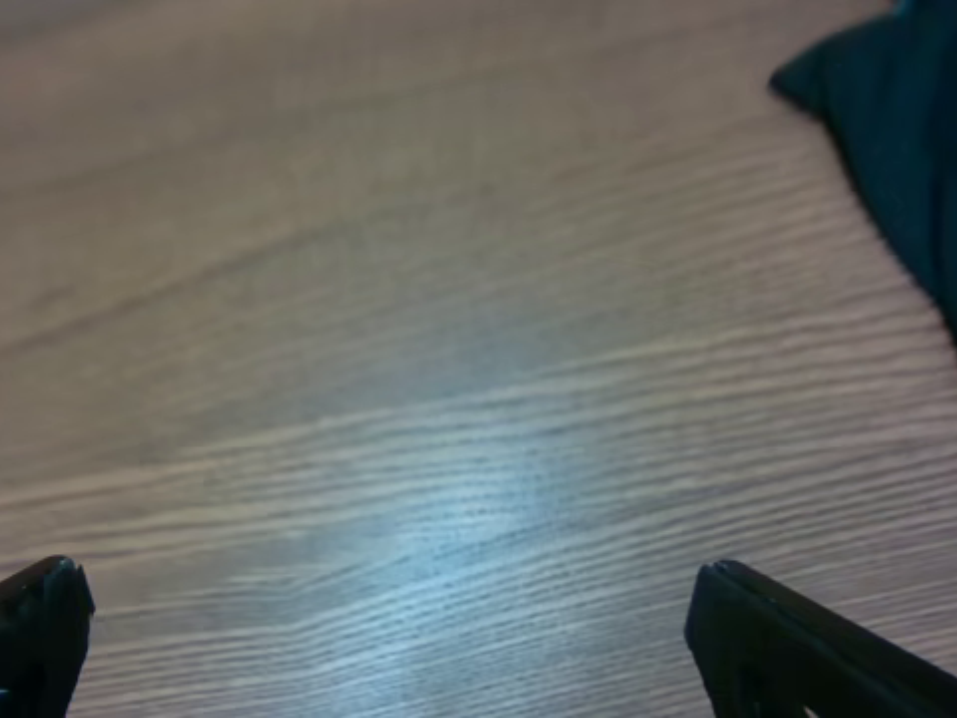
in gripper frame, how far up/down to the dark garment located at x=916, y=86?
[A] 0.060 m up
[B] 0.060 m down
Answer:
[A] 0.060 m up
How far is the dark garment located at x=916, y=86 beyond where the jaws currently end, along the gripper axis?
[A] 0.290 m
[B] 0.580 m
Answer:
[A] 0.290 m
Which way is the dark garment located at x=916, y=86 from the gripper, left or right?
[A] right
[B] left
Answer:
[A] right
